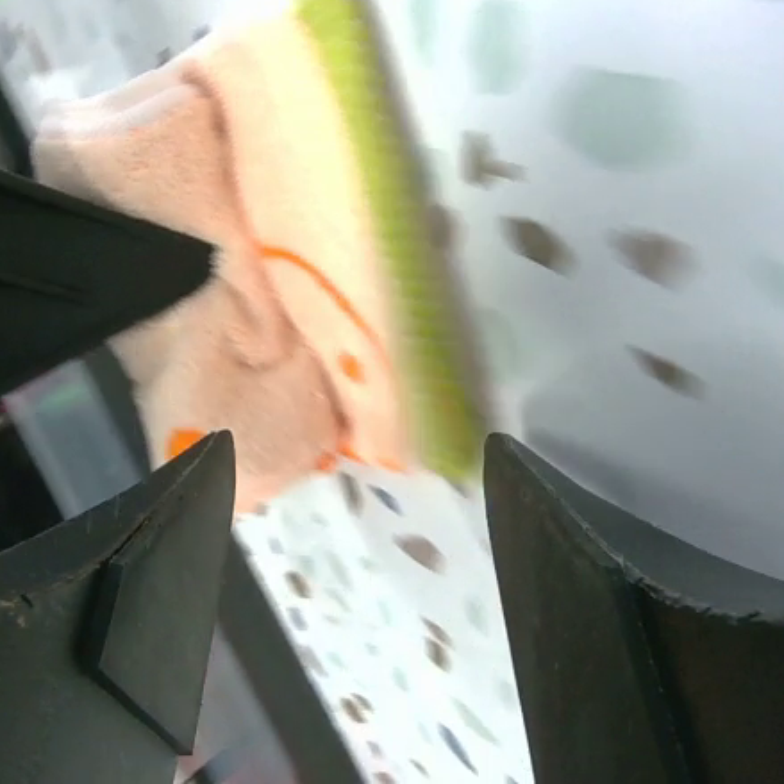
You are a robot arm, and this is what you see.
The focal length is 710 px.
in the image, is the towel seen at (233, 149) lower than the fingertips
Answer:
No
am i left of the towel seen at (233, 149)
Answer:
No
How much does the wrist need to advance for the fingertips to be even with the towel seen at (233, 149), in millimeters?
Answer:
79mm
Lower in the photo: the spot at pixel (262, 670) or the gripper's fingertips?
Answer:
The spot at pixel (262, 670)
